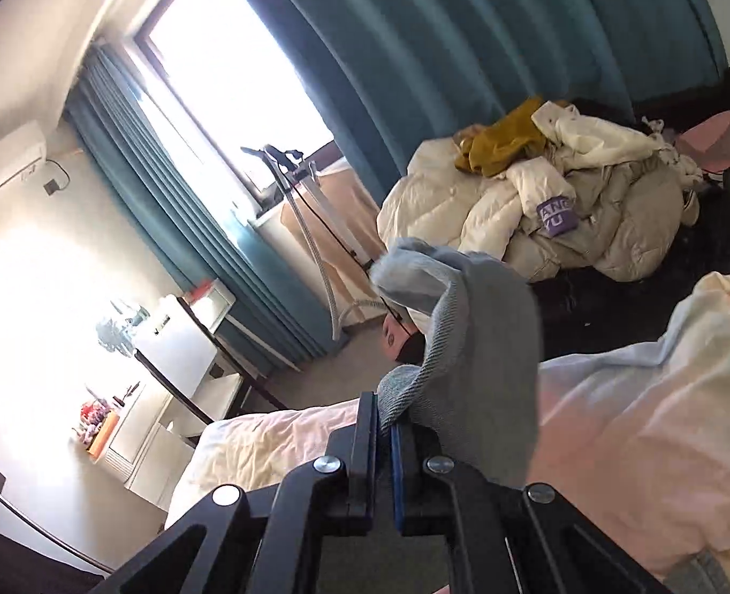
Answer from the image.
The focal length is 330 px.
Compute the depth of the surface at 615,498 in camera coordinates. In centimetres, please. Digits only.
19.8
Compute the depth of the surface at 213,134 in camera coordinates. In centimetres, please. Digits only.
140.2
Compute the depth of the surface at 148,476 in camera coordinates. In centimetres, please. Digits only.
98.6
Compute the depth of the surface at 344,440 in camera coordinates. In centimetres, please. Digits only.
9.3
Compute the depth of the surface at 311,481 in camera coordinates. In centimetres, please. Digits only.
7.0
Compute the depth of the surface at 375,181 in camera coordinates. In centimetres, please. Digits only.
121.7
